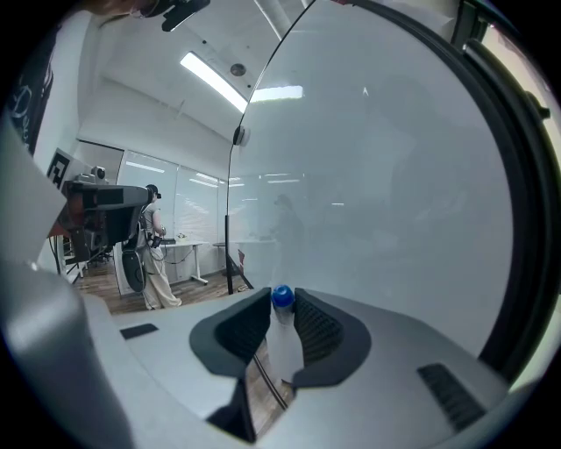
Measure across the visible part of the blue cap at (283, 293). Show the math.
Physical size ≈ 1.5 cm
Endpoints: (283, 284), (283, 307)
Size in pixels = 307 - 284 = 23 px
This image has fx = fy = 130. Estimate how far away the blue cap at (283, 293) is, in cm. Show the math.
Depth = focal length × physical size / size in pixels = 130 × 1.5 / 23 = 8.5 cm
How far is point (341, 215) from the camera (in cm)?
13.2
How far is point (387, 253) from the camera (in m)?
0.090
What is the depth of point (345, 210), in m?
0.127
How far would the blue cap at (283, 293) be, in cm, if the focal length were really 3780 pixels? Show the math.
Depth = focal length × physical size / size in pixels = 3780 × 1.5 / 23 = 246.5 cm
